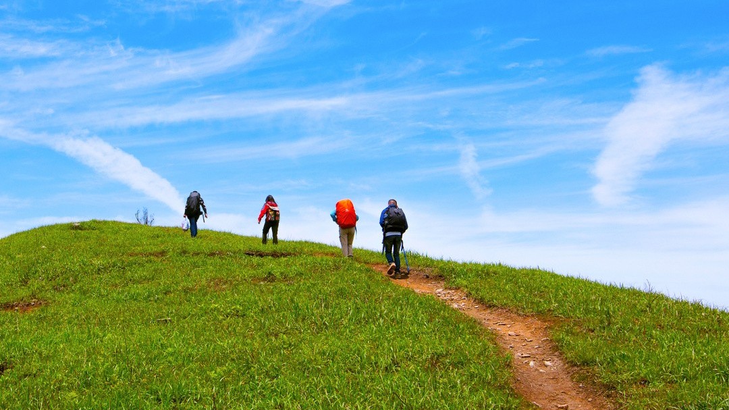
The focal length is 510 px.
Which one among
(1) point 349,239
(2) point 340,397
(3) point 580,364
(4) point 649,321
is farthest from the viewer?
(1) point 349,239

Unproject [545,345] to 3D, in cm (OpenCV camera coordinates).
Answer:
(389, 302, 1089)

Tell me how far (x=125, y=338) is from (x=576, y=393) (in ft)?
29.5

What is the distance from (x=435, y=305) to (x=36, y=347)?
885cm

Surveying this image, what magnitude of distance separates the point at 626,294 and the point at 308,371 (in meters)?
9.42

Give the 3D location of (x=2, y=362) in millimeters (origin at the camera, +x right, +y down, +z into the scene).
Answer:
(-7046, 3060, 9867)

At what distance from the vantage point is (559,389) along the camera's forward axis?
9047 mm

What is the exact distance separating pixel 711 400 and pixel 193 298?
38.7ft

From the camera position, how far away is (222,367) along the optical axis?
9156 mm

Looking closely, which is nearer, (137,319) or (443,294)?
(137,319)

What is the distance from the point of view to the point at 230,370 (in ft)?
29.8

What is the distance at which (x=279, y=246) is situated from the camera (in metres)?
22.3

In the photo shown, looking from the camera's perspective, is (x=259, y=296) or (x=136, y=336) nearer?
(x=136, y=336)

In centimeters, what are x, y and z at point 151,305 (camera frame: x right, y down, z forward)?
(-576, 272, 1372)

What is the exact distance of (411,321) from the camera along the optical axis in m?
11.4

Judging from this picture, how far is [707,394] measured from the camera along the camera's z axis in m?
7.60

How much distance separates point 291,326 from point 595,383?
240 inches

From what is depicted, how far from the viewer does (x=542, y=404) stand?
8484 millimetres

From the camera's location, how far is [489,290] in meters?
14.6

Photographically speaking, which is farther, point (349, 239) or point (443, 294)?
point (349, 239)

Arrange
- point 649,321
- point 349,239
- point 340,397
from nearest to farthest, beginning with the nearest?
point 340,397 < point 649,321 < point 349,239

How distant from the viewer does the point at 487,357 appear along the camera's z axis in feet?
31.3

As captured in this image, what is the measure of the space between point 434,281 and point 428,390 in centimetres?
915
